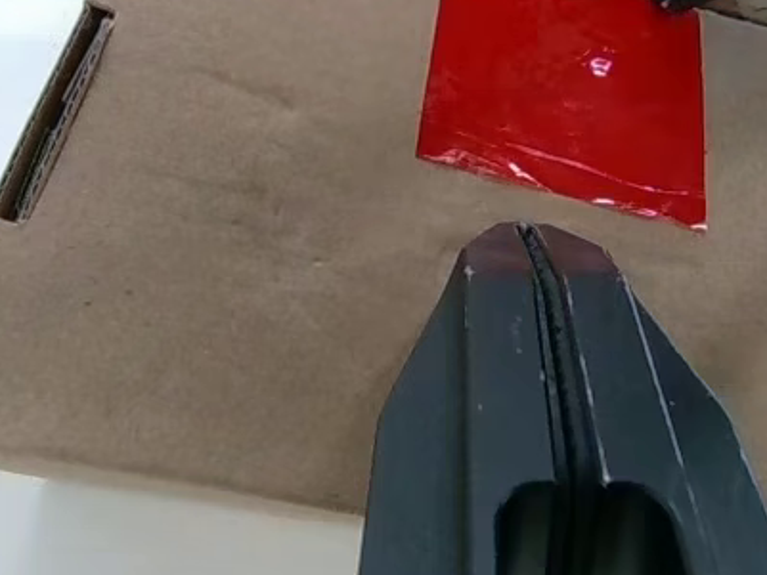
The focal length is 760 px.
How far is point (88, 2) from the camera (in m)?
0.108
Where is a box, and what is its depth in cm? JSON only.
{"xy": [194, 295], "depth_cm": 9.1}
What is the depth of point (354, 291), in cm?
9.5
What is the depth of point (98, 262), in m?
0.091
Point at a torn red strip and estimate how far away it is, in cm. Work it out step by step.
Location: (563, 88)
Opposite edges: (434, 41), (703, 99)
Span in the image = √((703 - 434)² + (99 - 41)²) = 275 px
Physical span ≈ 4.3 cm
Distance = focal length · physical span / span in the image = 760 · 4.3 / 275 = 11.9 cm
